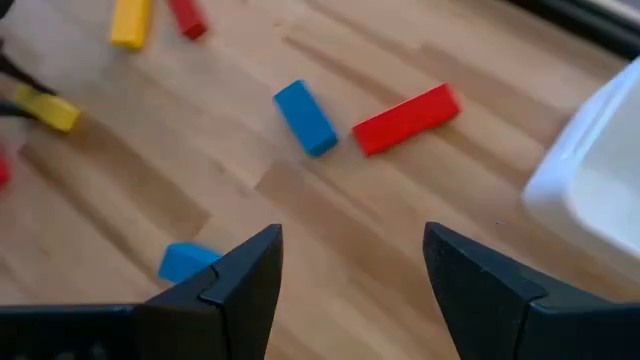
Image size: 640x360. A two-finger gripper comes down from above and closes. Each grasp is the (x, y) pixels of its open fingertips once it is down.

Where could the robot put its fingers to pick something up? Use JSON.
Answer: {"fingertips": [[284, 139], [332, 108]]}

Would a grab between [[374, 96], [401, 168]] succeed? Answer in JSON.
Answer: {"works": true}

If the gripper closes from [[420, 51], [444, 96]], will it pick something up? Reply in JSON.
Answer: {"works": false, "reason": "finger_hits_object"}

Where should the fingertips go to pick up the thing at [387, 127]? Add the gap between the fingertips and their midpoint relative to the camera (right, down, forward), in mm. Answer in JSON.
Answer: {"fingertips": [[392, 99], [417, 148]], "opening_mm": 51, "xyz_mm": [71, -52, 293]}

